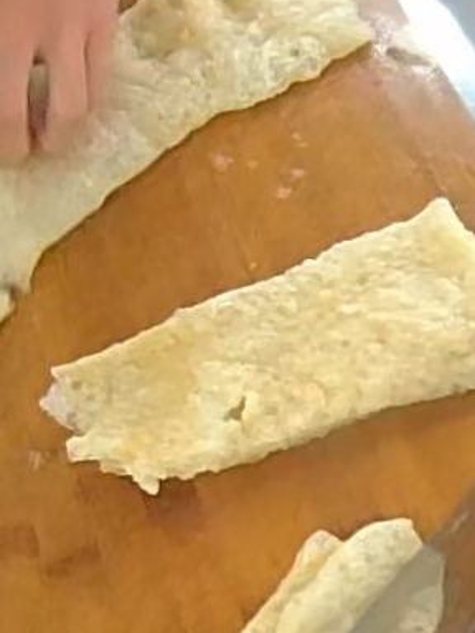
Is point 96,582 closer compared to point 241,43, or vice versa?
point 96,582

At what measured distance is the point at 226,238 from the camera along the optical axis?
432mm

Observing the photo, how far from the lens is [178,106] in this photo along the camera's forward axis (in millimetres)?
442

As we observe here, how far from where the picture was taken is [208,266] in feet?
1.395

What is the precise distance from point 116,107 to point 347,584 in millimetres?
226

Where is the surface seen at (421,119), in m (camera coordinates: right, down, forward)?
(0.086, -0.092, 0.456)

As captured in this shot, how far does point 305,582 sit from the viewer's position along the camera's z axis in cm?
36.5

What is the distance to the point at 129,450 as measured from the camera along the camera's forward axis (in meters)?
0.361

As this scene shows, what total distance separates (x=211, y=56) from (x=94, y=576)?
0.778ft

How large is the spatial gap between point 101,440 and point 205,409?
4.2cm

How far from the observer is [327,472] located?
1.293 feet

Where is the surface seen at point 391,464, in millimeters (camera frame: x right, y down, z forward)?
(60, 57, 396)

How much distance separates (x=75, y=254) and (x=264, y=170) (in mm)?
95

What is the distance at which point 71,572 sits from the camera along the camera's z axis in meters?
0.376

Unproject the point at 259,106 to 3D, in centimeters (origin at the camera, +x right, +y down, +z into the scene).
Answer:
(1.1, -9.8, 45.0)

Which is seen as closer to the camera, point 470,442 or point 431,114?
point 470,442

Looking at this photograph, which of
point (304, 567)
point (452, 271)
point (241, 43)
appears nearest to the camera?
point (304, 567)

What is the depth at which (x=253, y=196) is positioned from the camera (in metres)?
0.439

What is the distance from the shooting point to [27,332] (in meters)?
0.409

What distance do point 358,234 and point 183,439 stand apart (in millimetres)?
126

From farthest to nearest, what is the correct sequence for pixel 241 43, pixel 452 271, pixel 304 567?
pixel 241 43, pixel 452 271, pixel 304 567

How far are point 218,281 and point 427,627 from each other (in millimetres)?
164
